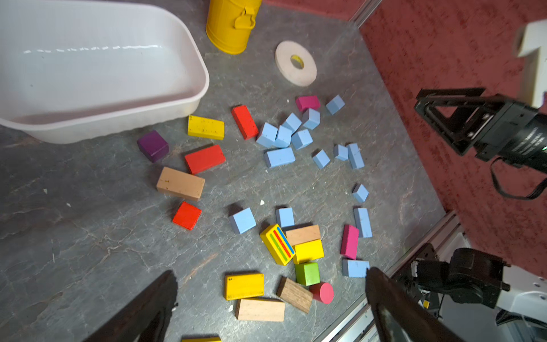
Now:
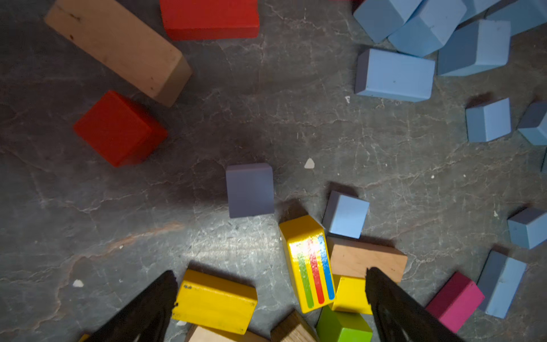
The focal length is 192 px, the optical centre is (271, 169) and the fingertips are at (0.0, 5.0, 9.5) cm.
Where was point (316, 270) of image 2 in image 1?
[282, 243]
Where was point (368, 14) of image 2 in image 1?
[261, 140]
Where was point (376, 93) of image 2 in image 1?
[276, 165]
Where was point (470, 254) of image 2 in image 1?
[346, 214]
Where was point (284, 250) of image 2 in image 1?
[266, 244]
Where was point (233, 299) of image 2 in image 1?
[253, 276]
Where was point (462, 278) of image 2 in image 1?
[347, 226]
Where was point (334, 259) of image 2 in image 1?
[288, 238]
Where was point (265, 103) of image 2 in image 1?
[235, 185]
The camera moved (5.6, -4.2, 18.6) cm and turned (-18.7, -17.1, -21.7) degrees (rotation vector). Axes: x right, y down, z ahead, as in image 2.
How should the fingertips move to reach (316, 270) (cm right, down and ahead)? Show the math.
Match in image 1: (282, 243)
Lens distortion: small
Corrected for the turn = (282, 243) rotated by (18.7, 17.1, 21.7) degrees = (322, 189)
Disparity in y = 189 - 270 = -81 px
Pixels from centre = 189 - 169 = 20 px
Depth = (focal length * move down - pixels from centre * move ahead) / disparity = (192 * (-4.2) - 20 * 18.6) / (-81) = (-806.4 - 372) / (-81) = -1178.4 / (-81) = 14.5 cm
Right of the camera: about 3.5 cm
Down from the camera: about 7.2 cm
Offset = (right, down, depth) - fingertips = (3.5, 7.2, 14.5) - (0.0, 5.0, 9.5) = (3.5, 2.2, 5.0) cm
Between the fingers? no
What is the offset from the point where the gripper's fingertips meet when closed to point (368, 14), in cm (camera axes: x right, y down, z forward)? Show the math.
Match in image 1: (261, 140)
Lens distortion: small, but non-square pixels can throw off triangulation
Depth: about 14.2 cm
Right of the camera: about 7.2 cm
Down from the camera: about -10.7 cm
Offset = (right, down, depth) - fingertips = (7.2, -10.7, 14.2) - (0.0, 5.0, 9.5) = (7.2, -15.7, 4.7) cm
Between the fingers? no
